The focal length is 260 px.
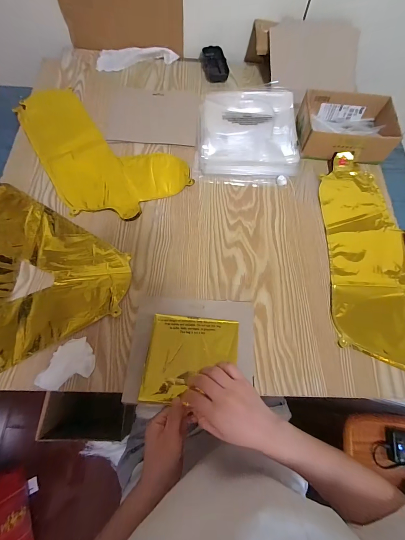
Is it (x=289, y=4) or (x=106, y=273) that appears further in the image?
(x=289, y=4)

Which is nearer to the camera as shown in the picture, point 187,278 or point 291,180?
point 187,278

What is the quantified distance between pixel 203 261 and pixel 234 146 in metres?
0.280

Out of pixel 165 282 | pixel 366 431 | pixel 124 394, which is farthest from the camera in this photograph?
pixel 366 431

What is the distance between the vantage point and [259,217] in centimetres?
52.4

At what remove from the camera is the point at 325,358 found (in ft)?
1.406

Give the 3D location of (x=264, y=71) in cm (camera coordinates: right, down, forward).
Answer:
(15.9, -50.4, 67.1)

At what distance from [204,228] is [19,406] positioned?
1.138 m

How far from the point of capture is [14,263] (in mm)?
474

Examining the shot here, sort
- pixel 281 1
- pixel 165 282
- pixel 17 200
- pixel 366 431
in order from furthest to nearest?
pixel 366 431 > pixel 281 1 > pixel 17 200 > pixel 165 282

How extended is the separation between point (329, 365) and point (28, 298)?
51.2 cm

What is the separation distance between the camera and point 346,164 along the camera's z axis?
1.856 feet

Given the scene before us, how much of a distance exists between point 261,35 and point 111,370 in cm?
80.2

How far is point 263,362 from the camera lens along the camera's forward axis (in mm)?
420

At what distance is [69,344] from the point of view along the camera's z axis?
0.416 meters

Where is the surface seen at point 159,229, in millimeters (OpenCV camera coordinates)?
(-82, -79, 506)

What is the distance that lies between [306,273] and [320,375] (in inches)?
6.82

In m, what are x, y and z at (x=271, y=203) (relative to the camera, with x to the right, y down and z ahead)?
(0.142, -0.135, 0.538)

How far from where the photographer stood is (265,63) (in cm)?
65.1

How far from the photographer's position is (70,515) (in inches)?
41.81

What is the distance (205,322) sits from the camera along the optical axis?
1.413 feet

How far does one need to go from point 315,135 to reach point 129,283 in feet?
1.561

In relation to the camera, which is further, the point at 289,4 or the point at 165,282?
the point at 289,4
